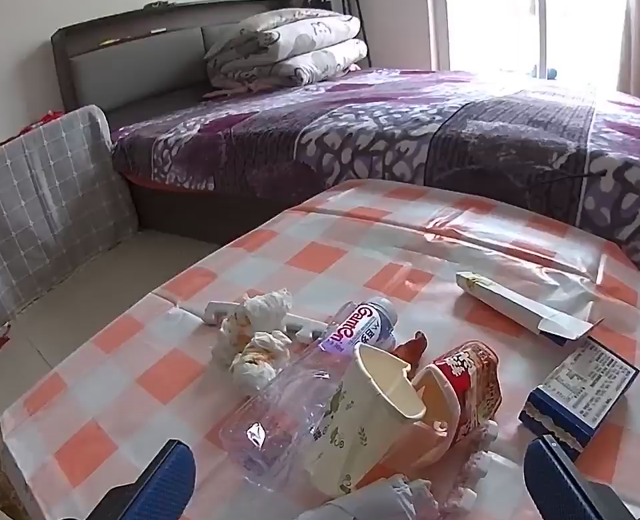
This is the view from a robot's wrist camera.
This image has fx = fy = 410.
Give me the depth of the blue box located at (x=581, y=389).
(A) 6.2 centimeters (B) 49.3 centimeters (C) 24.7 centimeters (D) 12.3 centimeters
C
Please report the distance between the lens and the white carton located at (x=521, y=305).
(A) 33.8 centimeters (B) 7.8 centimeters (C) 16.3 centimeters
A
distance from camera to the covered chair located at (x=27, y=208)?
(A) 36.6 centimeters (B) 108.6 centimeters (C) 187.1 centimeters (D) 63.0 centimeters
B
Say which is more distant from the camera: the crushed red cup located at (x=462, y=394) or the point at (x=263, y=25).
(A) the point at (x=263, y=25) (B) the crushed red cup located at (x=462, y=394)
A
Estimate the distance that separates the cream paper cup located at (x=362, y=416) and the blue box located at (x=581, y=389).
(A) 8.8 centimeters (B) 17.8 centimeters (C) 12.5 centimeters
B
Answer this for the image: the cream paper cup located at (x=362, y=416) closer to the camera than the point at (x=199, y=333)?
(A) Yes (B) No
A
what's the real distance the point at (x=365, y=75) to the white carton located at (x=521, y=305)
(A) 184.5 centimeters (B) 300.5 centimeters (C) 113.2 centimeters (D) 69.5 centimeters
A
